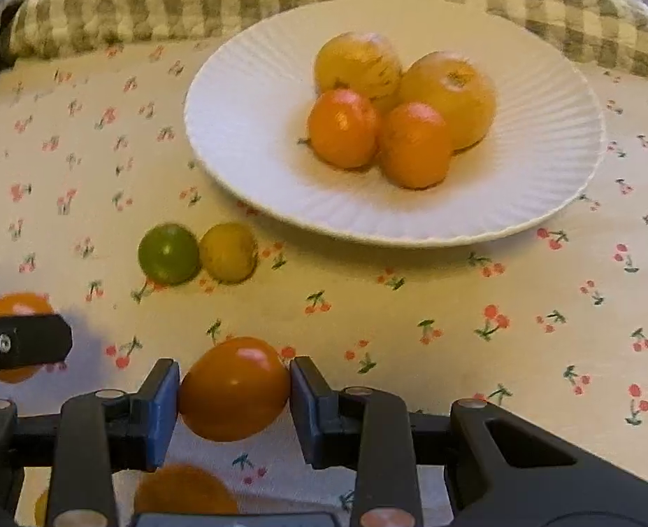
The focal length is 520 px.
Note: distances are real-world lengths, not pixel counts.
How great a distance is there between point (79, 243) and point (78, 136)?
3.98 inches

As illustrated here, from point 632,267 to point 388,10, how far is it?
0.694 ft

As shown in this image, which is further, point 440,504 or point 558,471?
point 440,504

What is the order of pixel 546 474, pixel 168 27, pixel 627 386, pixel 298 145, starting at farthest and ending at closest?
pixel 168 27 → pixel 298 145 → pixel 627 386 → pixel 546 474

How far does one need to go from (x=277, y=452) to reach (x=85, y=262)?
5.43 inches

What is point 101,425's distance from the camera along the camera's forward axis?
8.1 centimetres

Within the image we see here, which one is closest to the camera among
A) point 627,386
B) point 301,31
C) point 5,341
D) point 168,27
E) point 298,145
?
point 5,341

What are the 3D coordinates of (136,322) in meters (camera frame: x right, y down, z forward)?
(-0.082, 0.026, 0.219)

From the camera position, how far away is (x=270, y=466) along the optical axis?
17.8 centimetres

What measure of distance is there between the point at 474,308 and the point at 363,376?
5.7cm

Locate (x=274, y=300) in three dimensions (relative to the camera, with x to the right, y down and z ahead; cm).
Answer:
(-2.1, 1.6, 22.4)

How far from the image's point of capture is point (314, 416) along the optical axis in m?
0.106

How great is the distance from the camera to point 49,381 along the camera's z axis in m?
0.199

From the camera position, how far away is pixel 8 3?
354mm

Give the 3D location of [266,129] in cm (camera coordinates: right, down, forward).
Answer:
(-2.8, -6.9, 25.9)

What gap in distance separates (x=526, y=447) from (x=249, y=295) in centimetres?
16.0

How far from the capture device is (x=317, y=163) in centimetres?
25.2

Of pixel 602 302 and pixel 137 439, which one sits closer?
pixel 137 439

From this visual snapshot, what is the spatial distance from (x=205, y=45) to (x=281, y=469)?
0.999 ft

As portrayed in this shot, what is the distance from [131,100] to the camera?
1.069ft

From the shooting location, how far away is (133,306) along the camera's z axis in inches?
8.81

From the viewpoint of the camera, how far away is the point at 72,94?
1.095 ft

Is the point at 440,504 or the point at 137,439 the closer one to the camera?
the point at 137,439
